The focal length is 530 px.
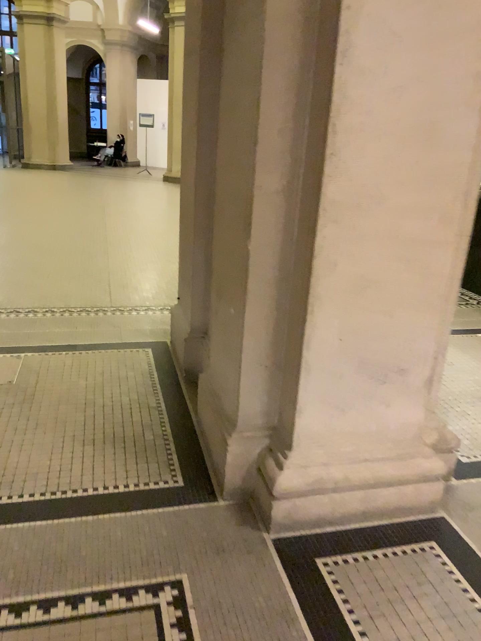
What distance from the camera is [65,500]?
204cm

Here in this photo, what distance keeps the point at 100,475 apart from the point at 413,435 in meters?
1.27

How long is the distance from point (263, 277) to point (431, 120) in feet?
2.43

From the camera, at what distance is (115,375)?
122 inches

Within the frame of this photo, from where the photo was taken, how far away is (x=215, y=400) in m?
2.34

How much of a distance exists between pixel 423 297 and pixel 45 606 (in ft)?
5.13

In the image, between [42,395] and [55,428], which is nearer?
[55,428]

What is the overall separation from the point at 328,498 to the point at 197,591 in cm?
58

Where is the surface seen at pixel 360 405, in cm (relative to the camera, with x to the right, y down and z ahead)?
(45, 34, 197)

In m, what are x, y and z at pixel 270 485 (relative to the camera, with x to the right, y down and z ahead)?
(0.12, 0.64, 1.98)

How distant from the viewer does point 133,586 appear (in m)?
1.67

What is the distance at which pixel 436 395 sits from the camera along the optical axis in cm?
303

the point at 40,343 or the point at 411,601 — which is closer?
the point at 411,601

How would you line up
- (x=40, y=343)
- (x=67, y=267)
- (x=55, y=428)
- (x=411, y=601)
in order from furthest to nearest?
(x=67, y=267)
(x=40, y=343)
(x=55, y=428)
(x=411, y=601)

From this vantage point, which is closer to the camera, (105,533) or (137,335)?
(105,533)

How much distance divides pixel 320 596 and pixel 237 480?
1.80ft

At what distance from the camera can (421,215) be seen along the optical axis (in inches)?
69.8

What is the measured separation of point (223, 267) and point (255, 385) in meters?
0.51

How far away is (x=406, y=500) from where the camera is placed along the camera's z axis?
2070mm

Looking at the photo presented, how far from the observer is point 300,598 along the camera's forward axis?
168cm

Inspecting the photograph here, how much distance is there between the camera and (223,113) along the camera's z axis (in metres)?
2.14

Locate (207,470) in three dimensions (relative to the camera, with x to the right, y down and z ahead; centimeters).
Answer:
(-14, 68, 229)

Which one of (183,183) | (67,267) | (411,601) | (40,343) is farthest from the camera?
(67,267)
